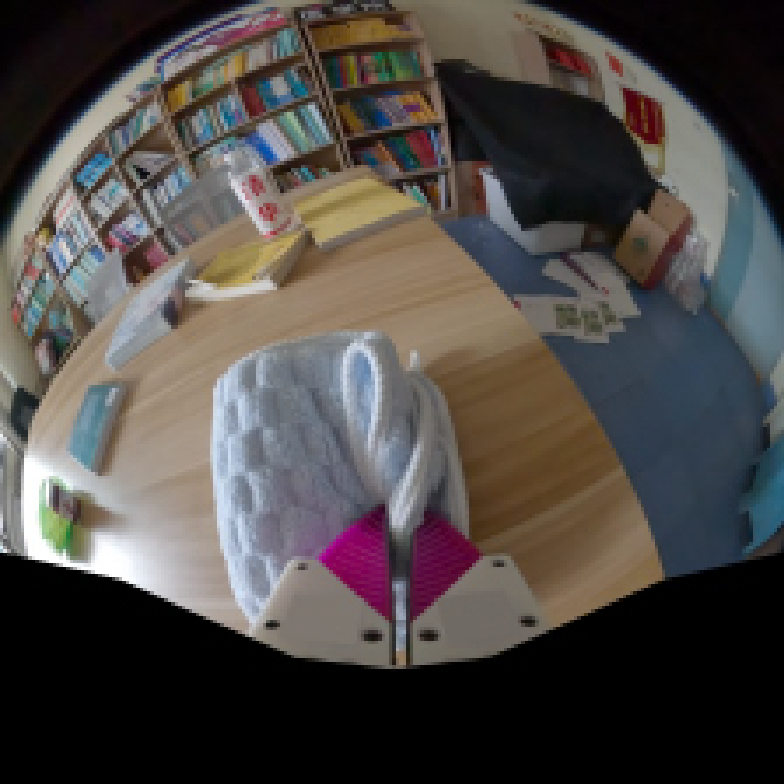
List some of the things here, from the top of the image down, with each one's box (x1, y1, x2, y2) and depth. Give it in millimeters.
wooden bookshelf: [298, 10, 458, 220], 1538 mm
white plastic bottle: [224, 144, 301, 238], 367 mm
white box: [480, 168, 584, 256], 1290 mm
yellow book: [294, 178, 427, 252], 469 mm
yellow book: [186, 228, 308, 301], 418 mm
white paper sheet: [514, 294, 584, 336], 1182 mm

